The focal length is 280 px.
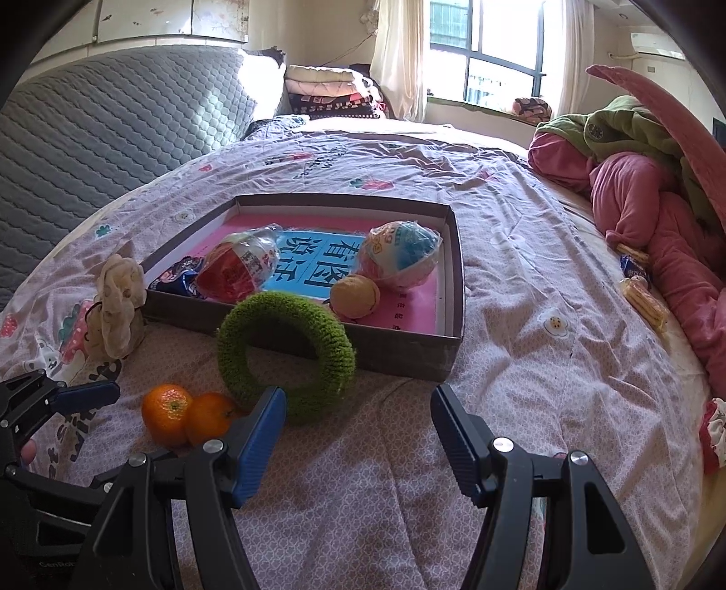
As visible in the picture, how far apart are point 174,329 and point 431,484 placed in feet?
0.703

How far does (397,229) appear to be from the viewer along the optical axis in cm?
18.5

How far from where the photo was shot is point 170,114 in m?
0.607

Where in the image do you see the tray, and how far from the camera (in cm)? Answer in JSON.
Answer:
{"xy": [409, 354], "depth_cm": 15.4}

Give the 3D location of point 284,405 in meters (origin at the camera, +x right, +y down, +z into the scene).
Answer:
(-0.033, 0.038, 0.115)

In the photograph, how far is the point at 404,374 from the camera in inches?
6.53

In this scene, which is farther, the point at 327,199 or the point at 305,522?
the point at 327,199

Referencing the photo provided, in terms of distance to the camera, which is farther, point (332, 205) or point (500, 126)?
point (500, 126)

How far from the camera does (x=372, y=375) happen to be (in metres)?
0.168

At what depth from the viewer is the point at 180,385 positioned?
0.517 feet

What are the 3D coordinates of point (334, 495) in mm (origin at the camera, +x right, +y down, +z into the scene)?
(-12, 86, 116)

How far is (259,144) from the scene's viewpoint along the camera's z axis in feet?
2.321

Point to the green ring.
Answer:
(286, 352)

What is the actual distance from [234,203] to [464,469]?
0.409 meters

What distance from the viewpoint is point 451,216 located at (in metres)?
0.284

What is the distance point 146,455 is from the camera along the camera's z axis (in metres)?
0.062

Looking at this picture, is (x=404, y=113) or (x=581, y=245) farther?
(x=404, y=113)

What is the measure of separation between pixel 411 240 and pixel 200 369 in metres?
0.169

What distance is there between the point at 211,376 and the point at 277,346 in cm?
5.1
